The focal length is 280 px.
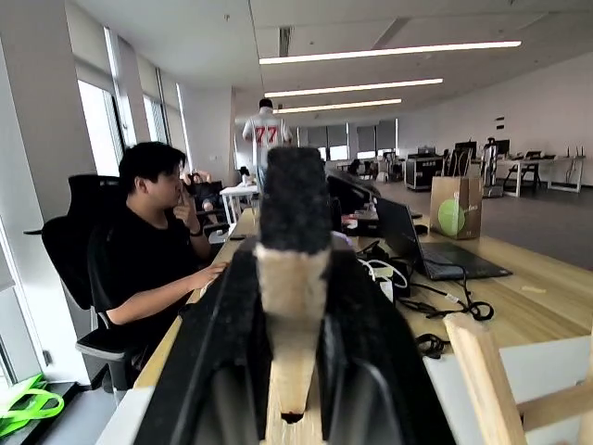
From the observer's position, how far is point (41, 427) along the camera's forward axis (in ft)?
3.946

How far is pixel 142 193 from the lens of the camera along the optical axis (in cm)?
102.7

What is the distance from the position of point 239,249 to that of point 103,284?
3.328 ft

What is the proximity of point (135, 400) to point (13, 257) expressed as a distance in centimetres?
127.9

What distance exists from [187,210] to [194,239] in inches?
5.45

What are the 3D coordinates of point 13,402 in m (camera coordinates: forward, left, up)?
(1.274, 1.311, -0.807)

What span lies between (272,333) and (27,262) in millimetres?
1722

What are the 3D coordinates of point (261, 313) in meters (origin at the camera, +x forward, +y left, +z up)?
(0.064, 0.008, -0.019)

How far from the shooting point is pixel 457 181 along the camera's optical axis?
122.1 centimetres

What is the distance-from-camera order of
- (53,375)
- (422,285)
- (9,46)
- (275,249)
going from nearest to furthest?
(275,249)
(422,285)
(9,46)
(53,375)

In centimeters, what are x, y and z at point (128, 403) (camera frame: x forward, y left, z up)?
(48.4, 28.6, -29.9)

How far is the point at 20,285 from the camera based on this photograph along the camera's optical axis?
4.269ft

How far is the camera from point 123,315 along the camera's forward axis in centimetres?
89.3

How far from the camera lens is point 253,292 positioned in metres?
0.065

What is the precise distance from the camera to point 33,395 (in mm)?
1325

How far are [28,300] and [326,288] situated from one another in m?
1.805

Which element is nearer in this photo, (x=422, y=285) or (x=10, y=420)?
(x=422, y=285)

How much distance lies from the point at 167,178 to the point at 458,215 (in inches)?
47.46

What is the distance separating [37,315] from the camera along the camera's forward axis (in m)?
1.332

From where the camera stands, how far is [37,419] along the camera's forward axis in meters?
1.208

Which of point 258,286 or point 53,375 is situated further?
point 53,375

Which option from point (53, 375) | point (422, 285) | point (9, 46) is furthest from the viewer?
point (53, 375)

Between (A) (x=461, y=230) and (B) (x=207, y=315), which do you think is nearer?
(B) (x=207, y=315)
